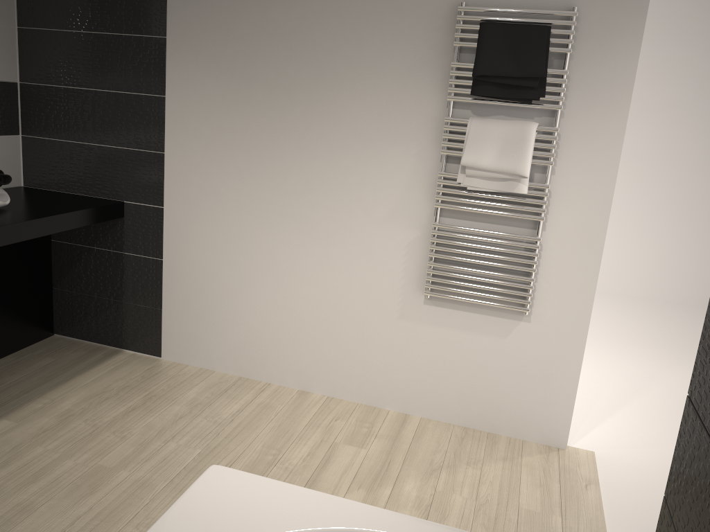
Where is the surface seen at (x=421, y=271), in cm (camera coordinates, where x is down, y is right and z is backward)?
(12, 31, -284)

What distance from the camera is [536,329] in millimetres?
2746

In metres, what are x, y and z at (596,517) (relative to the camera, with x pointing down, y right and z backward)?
(1.04, 0.92, -2.35)

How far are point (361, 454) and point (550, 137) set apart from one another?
5.09ft

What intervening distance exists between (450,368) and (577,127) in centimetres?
122

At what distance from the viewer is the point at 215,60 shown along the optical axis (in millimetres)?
2933

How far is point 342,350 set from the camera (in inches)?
120

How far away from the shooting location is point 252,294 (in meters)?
3.13

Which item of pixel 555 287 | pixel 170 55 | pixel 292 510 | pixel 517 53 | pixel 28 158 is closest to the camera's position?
pixel 292 510

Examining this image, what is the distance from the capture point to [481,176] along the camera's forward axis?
2.62m

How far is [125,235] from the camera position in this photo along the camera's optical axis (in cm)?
327

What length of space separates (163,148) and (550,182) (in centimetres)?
187

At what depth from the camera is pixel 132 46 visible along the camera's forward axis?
3040 millimetres

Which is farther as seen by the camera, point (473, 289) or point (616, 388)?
point (616, 388)

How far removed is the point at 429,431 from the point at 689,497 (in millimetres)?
1581

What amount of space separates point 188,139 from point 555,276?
1865mm

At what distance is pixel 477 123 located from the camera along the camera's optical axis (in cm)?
257

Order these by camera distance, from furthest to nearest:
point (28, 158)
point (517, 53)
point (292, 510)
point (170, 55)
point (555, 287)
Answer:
point (28, 158) > point (170, 55) > point (555, 287) > point (517, 53) > point (292, 510)

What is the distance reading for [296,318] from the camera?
308 cm

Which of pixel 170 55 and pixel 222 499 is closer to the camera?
pixel 222 499

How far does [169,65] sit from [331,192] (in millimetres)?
1023

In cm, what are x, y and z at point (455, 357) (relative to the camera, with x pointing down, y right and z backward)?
(52, 47, -288)

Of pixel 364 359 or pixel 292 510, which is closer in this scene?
pixel 292 510
